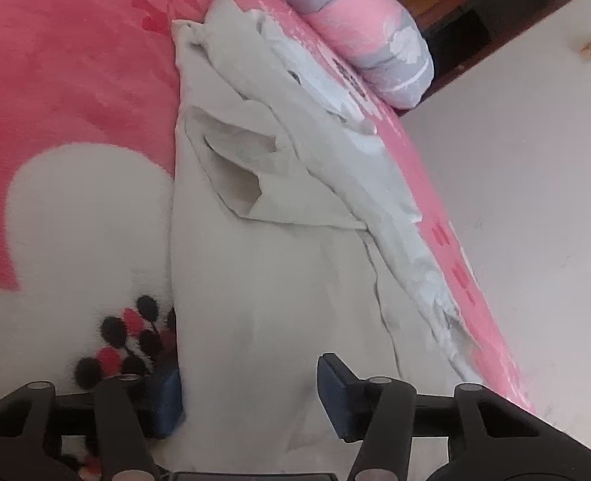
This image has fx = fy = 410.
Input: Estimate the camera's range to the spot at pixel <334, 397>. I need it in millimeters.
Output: 121 millimetres.
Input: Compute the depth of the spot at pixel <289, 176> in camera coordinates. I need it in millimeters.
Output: 282 millimetres.
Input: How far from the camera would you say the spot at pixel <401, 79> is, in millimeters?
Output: 1043 millimetres.
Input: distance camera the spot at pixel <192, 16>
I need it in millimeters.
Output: 384 millimetres.
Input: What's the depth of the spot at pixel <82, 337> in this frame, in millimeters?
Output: 115 millimetres.
